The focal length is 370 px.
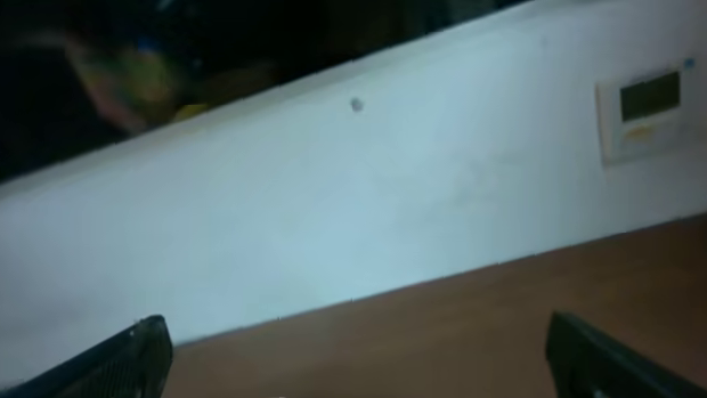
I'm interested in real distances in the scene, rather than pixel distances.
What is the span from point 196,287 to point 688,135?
847mm

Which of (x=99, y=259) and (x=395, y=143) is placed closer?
(x=395, y=143)

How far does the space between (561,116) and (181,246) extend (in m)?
0.66

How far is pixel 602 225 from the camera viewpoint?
616mm

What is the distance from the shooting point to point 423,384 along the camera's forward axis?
1.535ft

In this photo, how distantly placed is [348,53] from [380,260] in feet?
1.13

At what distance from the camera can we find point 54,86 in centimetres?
57.0

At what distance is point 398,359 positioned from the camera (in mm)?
517

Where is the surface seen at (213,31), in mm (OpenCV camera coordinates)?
(-204, -246, 536)

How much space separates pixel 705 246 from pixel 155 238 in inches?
34.02

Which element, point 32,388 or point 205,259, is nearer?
point 32,388

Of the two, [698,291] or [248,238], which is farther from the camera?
[248,238]

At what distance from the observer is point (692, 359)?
39.4 centimetres

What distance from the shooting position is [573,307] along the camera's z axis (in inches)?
19.93

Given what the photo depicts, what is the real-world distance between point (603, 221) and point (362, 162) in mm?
414

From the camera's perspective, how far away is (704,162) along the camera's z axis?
1.885 ft

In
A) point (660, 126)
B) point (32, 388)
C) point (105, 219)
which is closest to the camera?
point (32, 388)

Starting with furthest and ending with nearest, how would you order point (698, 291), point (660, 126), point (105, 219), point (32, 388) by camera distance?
point (105, 219) → point (660, 126) → point (698, 291) → point (32, 388)

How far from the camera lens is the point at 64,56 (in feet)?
1.82

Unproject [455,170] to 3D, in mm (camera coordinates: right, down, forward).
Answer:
(162, -45, 589)

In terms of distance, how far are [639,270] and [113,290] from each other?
880 millimetres

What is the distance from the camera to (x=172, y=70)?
556 millimetres

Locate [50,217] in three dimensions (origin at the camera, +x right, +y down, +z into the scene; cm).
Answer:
(-53.5, 3.2, 64.1)
